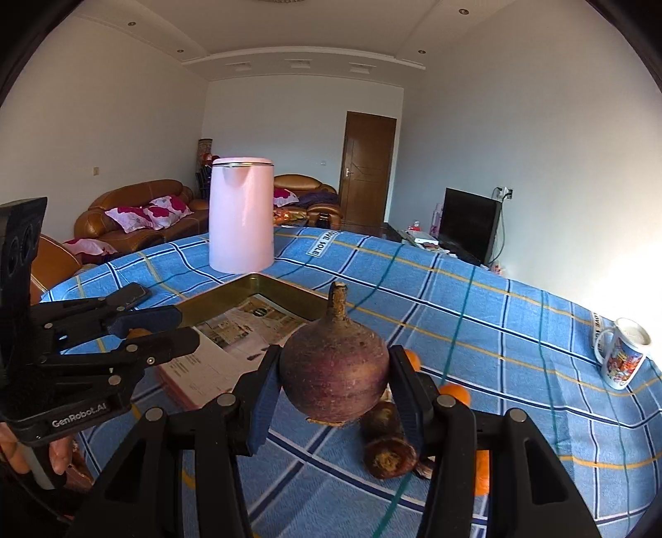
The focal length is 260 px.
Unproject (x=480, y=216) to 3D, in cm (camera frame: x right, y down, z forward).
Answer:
(100.0, -46.8, 149.2)

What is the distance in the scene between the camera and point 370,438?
0.177 m

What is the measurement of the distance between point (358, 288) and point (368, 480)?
1.063 ft

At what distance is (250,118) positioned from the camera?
3537 millimetres

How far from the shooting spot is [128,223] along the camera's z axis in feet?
5.396

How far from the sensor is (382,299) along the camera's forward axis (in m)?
0.414

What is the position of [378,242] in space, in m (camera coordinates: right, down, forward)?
(0.093, -0.088, 0.517)

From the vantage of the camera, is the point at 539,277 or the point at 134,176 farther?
the point at 134,176

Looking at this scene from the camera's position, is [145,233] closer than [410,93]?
Yes

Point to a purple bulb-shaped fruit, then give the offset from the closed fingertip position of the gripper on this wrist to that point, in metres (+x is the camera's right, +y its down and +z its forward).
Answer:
(334, 373), offset (-0.001, -0.005, -0.041)

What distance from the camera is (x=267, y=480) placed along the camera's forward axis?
5.52 inches

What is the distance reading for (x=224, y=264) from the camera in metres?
0.449

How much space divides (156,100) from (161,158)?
915 millimetres

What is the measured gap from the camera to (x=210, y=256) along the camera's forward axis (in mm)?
468

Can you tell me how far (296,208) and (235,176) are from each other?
3.089 m

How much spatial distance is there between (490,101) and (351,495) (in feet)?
7.914

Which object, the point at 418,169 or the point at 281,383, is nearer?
the point at 281,383

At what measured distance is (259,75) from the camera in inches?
124.91
